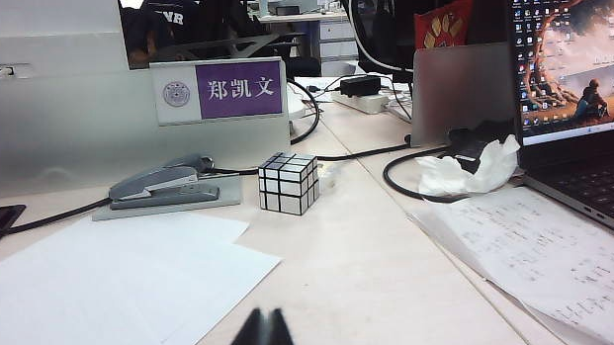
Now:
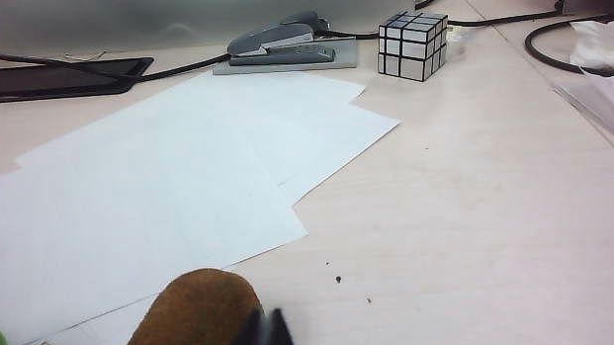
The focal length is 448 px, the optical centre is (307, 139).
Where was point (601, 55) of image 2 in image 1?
[442, 185]
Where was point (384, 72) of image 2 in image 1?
[265, 208]
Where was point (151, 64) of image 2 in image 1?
[23, 213]
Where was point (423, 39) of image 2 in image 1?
[297, 178]
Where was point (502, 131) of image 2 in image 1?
[369, 261]
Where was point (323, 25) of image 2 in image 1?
[208, 163]
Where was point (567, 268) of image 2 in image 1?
out of view
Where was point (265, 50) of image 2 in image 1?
[149, 193]
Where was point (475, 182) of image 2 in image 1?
[349, 315]
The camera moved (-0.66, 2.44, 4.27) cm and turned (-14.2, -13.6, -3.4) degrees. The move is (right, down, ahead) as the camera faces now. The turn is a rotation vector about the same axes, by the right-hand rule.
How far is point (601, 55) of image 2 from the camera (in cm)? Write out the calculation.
Same point in image 1: (442, 185)
Lens distortion: small
Corrected for the turn = (442, 185) rotated by (14.2, 13.6, 3.4) degrees = (571, 84)
Disparity in x = 571 - 601 = -30 px
Pixels from centre = 571 - 307 = 264 px
Depth = (focal length · move right - pixels from centre · move ahead) / disparity = (448 · (-0.66) - 264 · 4.27) / (-30) = (-295.68 - 1127.28) / (-30) = -1422.96 / (-30) = 47.4 cm
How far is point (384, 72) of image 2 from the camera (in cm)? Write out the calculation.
Same point in image 1: (265, 208)
Lens distortion: small
Corrected for the turn = (265, 208) rotated by (14.2, 13.6, 3.4) degrees = (372, 96)
Disparity in y = 96 - 72 = 24 px
Pixels from centre = 96 - 139 = -43 px
Depth = (focal length · move down - pixels from centre · move ahead) / disparity = (448 · 2.44 - (-43) · 4.27) / 24 = (1093.12 - (-183.61)) / 24 = 1276.73 / 24 = 53.2 cm
